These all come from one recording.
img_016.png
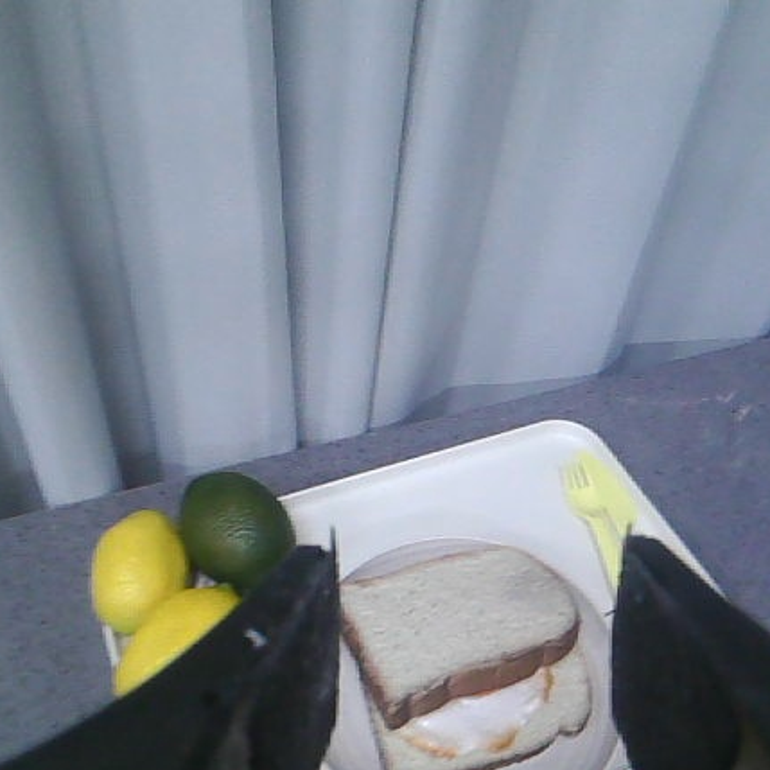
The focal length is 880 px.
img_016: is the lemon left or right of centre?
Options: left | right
left
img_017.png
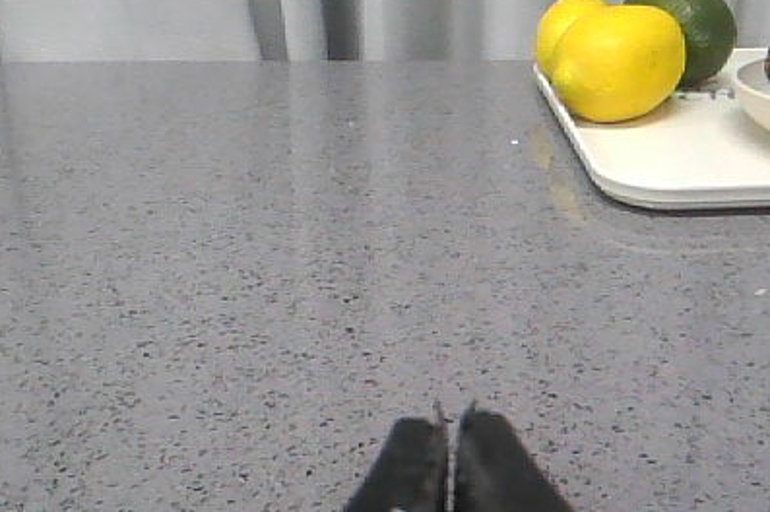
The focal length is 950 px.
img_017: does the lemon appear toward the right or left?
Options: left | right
right
